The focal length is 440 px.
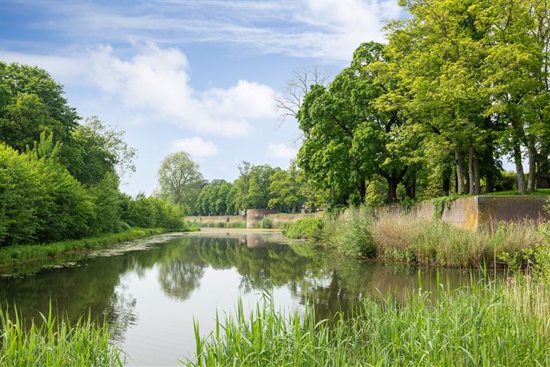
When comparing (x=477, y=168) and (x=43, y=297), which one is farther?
(x=477, y=168)

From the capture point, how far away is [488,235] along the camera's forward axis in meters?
14.9

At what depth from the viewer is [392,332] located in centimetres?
516

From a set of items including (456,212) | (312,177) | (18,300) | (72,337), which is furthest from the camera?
(312,177)

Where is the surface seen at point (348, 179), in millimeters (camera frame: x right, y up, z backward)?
(4478, 255, -27000)

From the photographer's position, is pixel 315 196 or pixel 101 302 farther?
pixel 315 196

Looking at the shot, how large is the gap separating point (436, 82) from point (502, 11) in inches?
162

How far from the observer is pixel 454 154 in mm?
24234

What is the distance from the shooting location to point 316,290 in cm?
1191

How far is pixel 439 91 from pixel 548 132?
4.86m

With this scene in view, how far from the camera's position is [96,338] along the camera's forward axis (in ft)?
16.0

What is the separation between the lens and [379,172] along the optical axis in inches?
1073

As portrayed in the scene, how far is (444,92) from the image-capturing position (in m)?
19.8

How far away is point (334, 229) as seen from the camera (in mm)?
27875

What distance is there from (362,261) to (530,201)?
22.8ft

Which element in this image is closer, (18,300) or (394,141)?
(18,300)

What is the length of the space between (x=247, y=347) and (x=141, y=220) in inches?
1693

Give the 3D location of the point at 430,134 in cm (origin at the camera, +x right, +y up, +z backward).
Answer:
(786, 249, -2248)

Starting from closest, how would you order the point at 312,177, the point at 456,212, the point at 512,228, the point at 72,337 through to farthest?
the point at 72,337 < the point at 512,228 < the point at 456,212 < the point at 312,177

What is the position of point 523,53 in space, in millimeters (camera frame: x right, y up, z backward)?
(10428, 5462, -18641)

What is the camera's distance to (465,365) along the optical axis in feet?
14.4

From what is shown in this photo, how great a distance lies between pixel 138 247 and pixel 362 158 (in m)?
15.1

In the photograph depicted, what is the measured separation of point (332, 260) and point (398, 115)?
11.2 m
